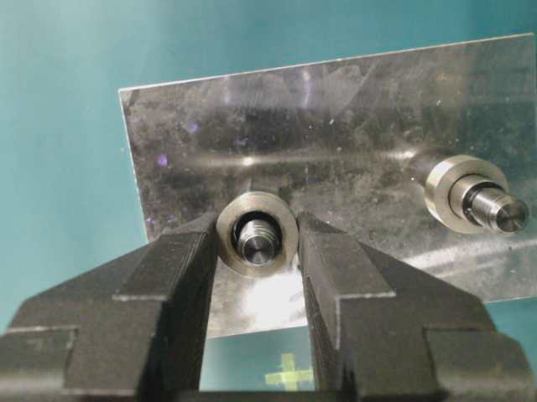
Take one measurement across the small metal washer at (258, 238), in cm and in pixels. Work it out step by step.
Actual size ≈ 2.6 cm
Opposite edges: (253, 192), (262, 275)
Apparent size = √((262 − 253)² + (275 − 192)²) = 83 px
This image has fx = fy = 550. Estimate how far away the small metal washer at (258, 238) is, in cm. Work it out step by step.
Depth = focal length × actual size ÷ apparent size = 550 × 2.6 ÷ 83 = 17.2 cm
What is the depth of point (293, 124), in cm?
19.9
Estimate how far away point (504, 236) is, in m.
0.208
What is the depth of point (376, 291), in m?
0.091
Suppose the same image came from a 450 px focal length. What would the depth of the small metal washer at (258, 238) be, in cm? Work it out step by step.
Depth = focal length × actual size ÷ apparent size = 450 × 2.6 ÷ 83 = 14.1 cm
